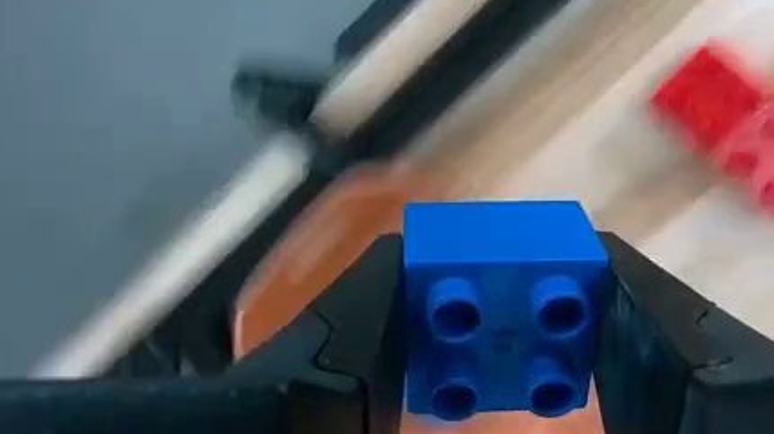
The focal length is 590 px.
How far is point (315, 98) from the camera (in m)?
0.252
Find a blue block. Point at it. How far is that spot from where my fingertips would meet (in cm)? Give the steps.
Where the fingertips would meet: at (490, 267), depth ≈ 11.0 cm
Blue block: at (505, 322), depth ≈ 8.8 cm
Ahead = object depth − fingertip depth = 8.8 − 11.0 = -2.2 cm
Right of the fingertips ≈ 0.0 cm
Down from the fingertips ≈ 0.5 cm
Distance = √(ahead² + right² + down²) = √((-2.2)² + 0.0² + 0.5²) = 2.3 cm
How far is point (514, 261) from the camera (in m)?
0.087
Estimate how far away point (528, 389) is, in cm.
8.9
